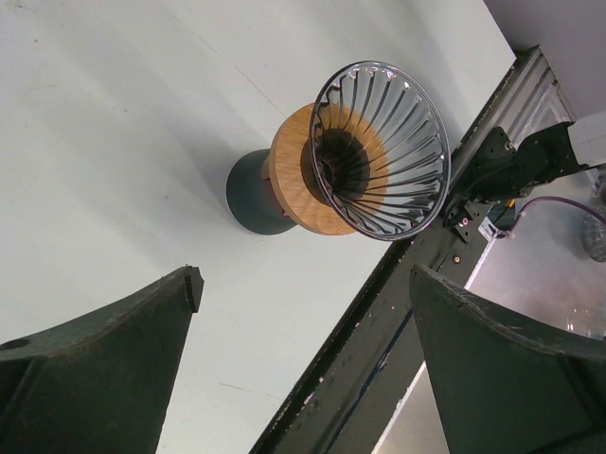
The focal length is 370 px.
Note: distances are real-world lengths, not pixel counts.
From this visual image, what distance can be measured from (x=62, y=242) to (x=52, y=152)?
76 mm

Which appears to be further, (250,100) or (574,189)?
(574,189)

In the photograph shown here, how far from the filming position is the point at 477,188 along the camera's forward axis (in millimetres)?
542

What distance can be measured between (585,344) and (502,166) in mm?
499

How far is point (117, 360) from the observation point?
88 millimetres

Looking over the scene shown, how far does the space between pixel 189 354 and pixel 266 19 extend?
0.367 m

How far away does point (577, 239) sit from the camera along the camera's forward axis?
2.299 feet

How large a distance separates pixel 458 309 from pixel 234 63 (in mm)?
370

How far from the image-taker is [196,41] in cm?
37.2

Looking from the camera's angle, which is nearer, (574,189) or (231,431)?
(231,431)

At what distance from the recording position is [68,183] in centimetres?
31.4

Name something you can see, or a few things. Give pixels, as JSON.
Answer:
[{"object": "round wooden ring", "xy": [292, 184]}]

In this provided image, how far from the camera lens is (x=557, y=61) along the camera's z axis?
2.193ft

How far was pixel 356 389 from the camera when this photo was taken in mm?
443

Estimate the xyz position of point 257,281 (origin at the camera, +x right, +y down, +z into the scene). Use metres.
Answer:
(-0.052, 0.055, 0.392)

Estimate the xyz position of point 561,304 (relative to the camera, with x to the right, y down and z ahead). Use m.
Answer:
(0.465, 0.136, 0.666)

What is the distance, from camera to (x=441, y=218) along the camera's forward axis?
52.4 cm

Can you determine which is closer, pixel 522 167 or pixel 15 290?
pixel 15 290
